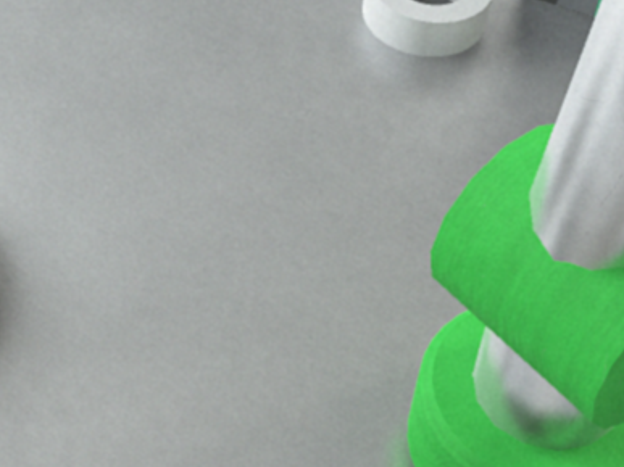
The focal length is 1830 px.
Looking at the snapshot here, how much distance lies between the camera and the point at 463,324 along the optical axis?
0.623m

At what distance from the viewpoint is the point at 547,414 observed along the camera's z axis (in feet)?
1.901

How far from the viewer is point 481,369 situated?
596 mm

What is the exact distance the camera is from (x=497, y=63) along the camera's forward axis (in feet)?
2.515

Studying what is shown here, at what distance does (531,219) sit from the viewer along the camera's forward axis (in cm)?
54.2

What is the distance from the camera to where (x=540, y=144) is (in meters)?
0.556

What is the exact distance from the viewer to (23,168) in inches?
27.55

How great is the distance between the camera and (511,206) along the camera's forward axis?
54.6 cm

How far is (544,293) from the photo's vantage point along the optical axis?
0.537 m
